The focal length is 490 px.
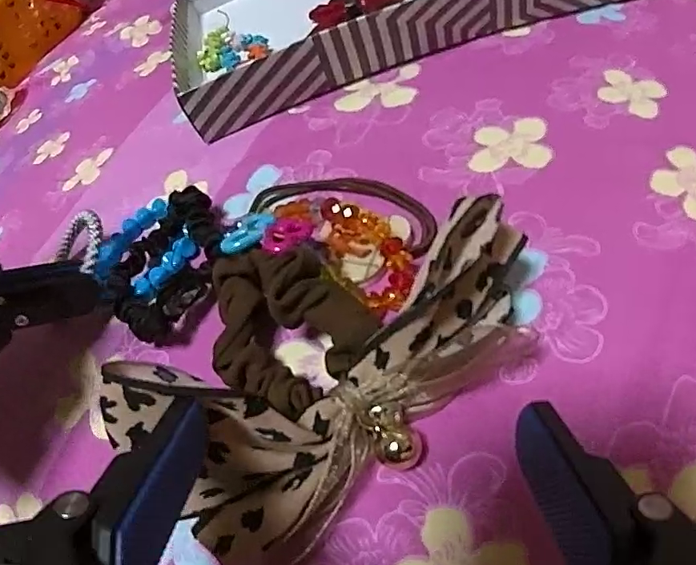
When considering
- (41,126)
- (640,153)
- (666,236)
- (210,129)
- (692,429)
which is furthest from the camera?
(41,126)

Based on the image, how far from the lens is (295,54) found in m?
0.232

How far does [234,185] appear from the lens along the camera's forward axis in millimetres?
234

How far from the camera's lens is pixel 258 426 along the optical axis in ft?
0.407

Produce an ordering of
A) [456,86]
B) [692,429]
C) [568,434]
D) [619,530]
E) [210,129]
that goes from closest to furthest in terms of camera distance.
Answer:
[619,530], [568,434], [692,429], [456,86], [210,129]

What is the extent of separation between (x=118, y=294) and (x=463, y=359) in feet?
0.485

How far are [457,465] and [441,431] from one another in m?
0.012

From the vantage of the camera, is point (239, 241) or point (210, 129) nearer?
point (239, 241)

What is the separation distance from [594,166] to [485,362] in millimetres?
103

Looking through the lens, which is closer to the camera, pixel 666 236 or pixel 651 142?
pixel 666 236

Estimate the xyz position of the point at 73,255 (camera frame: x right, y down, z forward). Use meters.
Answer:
(-0.155, -0.015, 0.245)

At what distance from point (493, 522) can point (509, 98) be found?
0.617 feet

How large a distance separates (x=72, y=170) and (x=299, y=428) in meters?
0.277

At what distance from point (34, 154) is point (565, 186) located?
40.1 cm

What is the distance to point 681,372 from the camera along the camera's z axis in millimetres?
127

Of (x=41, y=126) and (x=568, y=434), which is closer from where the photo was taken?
(x=568, y=434)

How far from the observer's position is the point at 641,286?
5.81 inches

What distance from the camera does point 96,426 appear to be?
17.7 cm

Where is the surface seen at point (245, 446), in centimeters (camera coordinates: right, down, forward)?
(-2.7, 4.3, 12.2)

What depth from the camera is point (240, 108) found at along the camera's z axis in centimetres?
24.8

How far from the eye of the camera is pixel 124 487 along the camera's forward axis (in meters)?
0.077

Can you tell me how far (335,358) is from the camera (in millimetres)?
147

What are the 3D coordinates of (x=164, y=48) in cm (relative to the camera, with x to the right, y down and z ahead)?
(-16.4, -20.7, 37.8)
